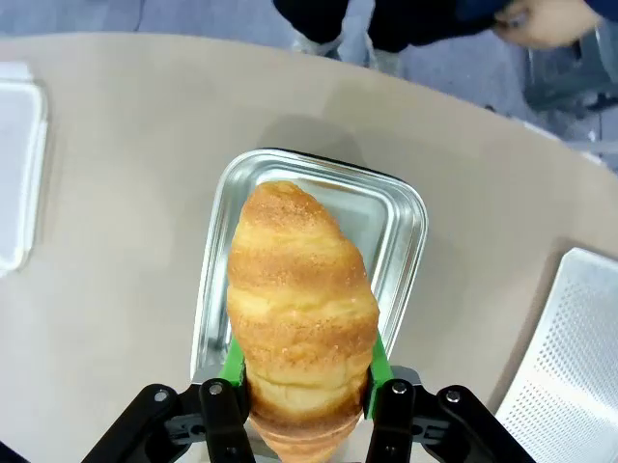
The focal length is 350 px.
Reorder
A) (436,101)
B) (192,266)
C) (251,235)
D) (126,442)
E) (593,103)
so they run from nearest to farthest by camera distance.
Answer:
(126,442)
(251,235)
(436,101)
(192,266)
(593,103)

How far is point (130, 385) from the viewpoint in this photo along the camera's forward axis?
295 millimetres

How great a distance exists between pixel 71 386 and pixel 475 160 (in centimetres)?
45.6

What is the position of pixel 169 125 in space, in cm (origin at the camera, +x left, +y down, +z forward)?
(10.9, -8.7, 24.5)

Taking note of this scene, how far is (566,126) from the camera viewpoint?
3.436 ft

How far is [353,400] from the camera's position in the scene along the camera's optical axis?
108 mm

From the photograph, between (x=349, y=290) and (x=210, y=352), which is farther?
(x=210, y=352)

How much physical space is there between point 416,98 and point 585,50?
945 mm

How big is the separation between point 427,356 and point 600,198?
0.220m

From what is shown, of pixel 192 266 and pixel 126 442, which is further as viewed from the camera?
pixel 192 266

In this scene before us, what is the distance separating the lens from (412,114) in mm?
237

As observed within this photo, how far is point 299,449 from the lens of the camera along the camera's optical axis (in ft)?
0.378

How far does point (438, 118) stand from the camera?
23.7 cm

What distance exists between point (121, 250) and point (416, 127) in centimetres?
25.6

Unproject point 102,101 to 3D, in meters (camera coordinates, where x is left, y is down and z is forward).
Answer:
(0.175, -0.115, 0.242)

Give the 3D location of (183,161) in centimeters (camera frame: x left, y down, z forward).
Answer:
(9.6, -5.9, 25.0)

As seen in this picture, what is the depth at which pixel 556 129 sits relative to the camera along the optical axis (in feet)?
3.446

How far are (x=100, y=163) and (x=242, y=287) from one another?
22.8 cm

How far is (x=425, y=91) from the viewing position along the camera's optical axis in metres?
0.233

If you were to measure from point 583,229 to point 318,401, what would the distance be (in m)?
0.291

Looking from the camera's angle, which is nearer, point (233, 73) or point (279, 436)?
point (279, 436)

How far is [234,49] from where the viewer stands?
0.233 m

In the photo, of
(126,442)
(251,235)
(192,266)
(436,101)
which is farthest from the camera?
(192,266)
